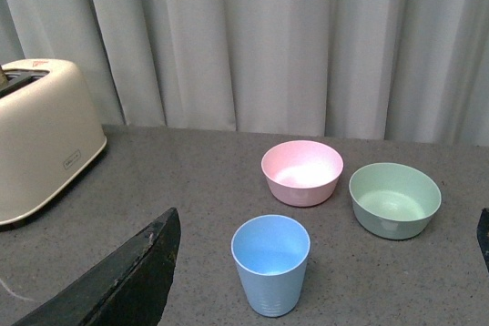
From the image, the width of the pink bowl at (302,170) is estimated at 11 cm.
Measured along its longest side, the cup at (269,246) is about 10 cm.
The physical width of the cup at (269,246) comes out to 7 cm.
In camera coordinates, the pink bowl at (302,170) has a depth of 59 cm.
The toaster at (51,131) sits 51 cm from the camera.
